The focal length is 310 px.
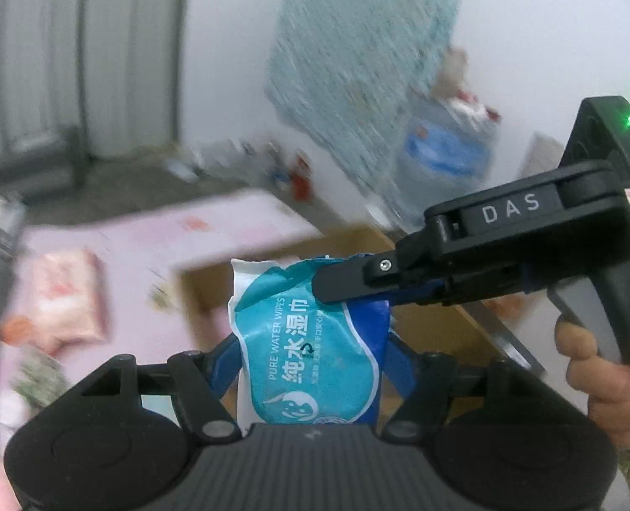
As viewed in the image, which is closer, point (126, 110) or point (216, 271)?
point (216, 271)

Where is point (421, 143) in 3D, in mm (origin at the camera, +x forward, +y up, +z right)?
(745, 290, 275)

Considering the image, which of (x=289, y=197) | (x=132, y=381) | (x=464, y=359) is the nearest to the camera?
(x=132, y=381)

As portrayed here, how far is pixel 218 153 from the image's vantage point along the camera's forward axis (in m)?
1.82

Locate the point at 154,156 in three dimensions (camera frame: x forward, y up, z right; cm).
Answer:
(197.7, 72.6, -115.4)

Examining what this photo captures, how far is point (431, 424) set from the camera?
61 mm

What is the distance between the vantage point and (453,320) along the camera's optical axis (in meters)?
0.37

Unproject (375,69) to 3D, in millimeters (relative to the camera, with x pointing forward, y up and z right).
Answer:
(1099, 759, 246)

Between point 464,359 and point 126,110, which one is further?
point 126,110

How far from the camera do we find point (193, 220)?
62.1 cm

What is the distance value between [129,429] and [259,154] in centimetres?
190.7

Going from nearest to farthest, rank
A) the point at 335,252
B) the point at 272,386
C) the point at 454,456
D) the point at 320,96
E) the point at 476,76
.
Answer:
1. the point at 454,456
2. the point at 272,386
3. the point at 335,252
4. the point at 476,76
5. the point at 320,96

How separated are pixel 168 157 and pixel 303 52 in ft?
3.85

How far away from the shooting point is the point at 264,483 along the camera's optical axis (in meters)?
0.04

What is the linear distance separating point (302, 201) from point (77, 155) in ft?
4.54

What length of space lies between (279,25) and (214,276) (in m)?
1.87

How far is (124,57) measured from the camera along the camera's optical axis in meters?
1.48

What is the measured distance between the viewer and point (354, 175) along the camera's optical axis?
1.39m

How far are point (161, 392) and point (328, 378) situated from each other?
0.07m

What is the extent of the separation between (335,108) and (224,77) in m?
0.87

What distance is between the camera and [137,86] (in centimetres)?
166.6

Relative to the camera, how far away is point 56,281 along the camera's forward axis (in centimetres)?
35.9

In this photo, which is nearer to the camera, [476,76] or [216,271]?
[216,271]
